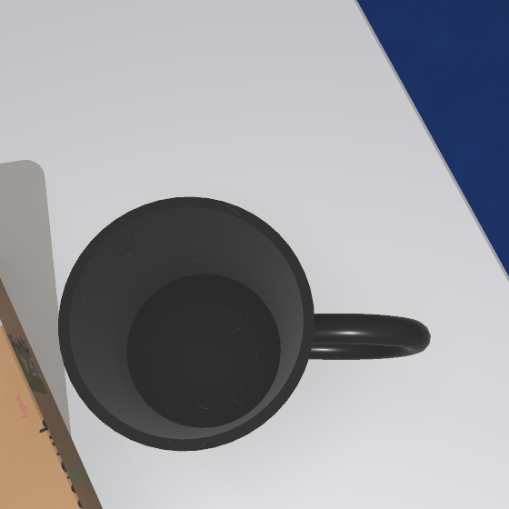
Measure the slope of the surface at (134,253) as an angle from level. 87 degrees
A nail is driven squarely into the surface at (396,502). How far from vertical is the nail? 0 degrees
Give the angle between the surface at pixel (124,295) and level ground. 86 degrees
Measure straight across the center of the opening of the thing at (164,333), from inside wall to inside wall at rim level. 0.07 m
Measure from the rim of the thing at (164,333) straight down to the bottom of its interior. 0.08 m
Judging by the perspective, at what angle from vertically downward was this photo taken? 14 degrees
